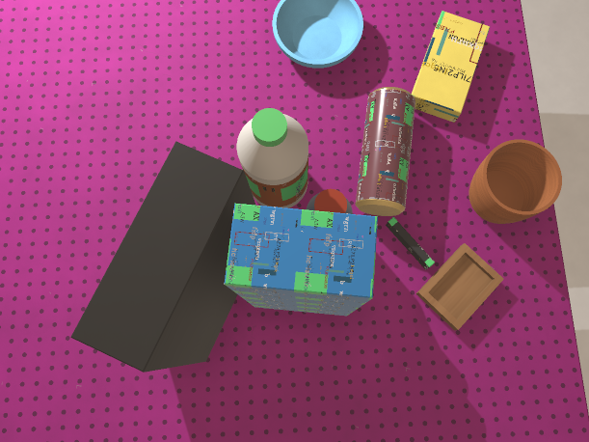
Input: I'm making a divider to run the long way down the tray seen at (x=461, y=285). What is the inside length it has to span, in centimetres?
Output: 6.0
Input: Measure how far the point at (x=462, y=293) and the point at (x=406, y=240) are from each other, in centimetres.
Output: 8.2
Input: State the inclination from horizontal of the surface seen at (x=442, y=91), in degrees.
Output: 0
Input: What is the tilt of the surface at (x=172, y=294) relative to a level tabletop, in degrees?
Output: 0
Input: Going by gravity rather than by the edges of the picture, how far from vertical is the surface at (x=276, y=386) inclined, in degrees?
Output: 90
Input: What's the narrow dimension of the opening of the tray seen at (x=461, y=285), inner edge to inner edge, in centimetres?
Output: 4.1
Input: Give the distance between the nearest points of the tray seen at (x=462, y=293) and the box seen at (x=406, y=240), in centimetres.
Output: 0.9
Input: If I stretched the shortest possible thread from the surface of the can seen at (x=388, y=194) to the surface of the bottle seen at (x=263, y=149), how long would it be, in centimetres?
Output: 5.4
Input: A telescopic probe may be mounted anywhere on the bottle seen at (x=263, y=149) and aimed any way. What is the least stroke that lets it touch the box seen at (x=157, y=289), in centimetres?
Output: 2.7
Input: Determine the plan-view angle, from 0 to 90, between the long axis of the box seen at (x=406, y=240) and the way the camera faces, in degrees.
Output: 35
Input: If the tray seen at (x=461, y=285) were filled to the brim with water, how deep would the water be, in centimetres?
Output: 0.8
